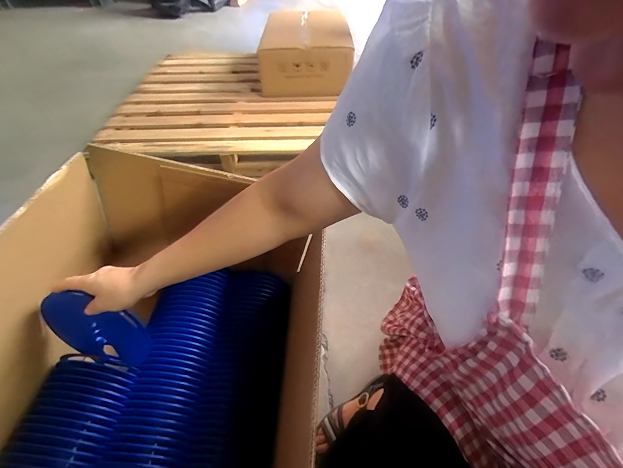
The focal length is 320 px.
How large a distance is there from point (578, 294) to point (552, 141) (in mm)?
93

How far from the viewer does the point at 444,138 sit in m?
0.22

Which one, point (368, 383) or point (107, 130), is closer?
point (368, 383)

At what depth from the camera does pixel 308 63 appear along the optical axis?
1373 millimetres

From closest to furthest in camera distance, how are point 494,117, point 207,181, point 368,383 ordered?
point 494,117 < point 207,181 < point 368,383

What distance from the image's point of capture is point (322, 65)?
1381 millimetres

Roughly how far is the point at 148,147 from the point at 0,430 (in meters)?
0.99

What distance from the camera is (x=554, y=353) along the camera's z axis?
8.36 inches

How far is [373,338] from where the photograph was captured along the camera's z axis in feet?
2.72

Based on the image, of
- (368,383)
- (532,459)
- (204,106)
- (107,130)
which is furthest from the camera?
(204,106)

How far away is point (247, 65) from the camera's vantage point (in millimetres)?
1659

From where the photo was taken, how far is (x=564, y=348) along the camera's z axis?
20.6cm

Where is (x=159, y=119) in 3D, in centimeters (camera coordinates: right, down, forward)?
(-63.2, -47.4, 135.8)

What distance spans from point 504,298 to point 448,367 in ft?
0.36

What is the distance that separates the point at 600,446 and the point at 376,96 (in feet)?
0.82

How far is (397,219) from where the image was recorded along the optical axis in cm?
29.2

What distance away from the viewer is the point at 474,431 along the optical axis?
13.21 inches

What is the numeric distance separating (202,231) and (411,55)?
12.22 inches

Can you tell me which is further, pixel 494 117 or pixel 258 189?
pixel 258 189

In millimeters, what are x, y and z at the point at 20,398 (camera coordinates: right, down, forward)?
(-463, 262, 506)

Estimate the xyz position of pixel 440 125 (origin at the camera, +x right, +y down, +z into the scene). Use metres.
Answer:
(0.085, -0.071, 0.216)

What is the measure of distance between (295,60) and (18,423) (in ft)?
4.57

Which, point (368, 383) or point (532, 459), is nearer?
point (532, 459)
